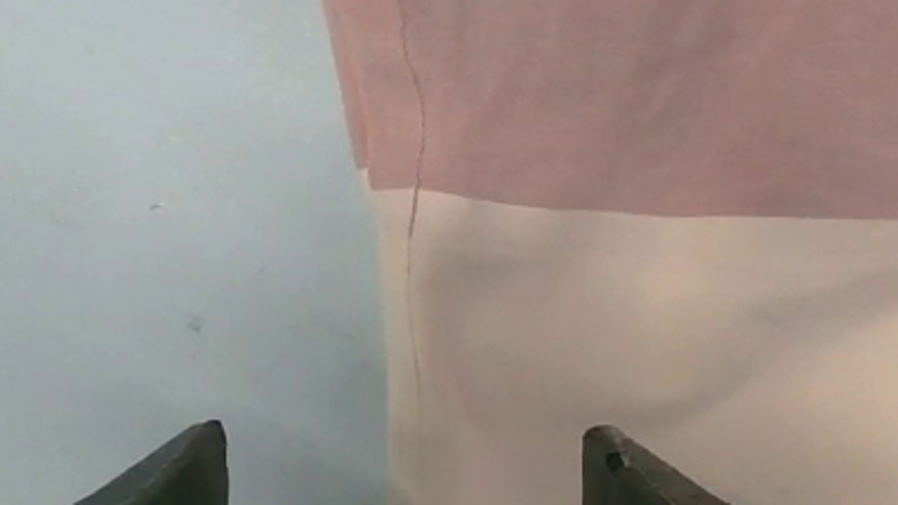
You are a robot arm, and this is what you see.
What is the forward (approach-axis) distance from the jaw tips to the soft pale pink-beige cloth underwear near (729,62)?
Still 7.9cm.
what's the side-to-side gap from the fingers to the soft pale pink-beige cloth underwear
Just about 6.6cm to the right.
